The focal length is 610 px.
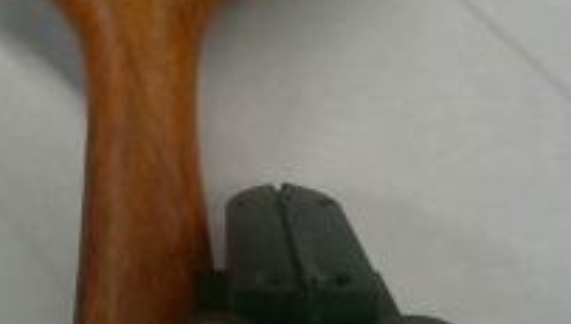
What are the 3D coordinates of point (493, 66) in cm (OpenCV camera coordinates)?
(3.8, -1.7, 12.0)

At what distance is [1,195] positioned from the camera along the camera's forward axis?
0.386 feet

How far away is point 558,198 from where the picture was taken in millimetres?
115

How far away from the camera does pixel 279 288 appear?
0.237ft

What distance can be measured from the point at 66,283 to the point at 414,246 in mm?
67

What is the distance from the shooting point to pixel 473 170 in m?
0.12

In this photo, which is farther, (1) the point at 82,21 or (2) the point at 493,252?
(2) the point at 493,252

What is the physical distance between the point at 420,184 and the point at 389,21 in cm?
3.2

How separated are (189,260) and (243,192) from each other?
0.03m

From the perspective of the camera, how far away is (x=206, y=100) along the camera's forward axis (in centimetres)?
12.0

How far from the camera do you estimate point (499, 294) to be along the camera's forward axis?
0.367ft

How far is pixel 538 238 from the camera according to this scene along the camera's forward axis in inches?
4.47

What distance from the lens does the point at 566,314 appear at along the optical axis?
111mm

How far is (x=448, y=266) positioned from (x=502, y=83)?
0.116 feet

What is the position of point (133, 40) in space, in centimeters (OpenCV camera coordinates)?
(-2.3, -1.8, 9.2)

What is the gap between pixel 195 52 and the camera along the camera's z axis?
0.280 feet

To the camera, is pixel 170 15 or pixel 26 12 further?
pixel 26 12

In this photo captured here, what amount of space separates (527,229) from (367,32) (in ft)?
0.15

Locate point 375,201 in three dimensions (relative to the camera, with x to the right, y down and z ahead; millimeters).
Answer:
(16, 7, 115)

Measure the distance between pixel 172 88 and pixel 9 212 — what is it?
0.05 meters
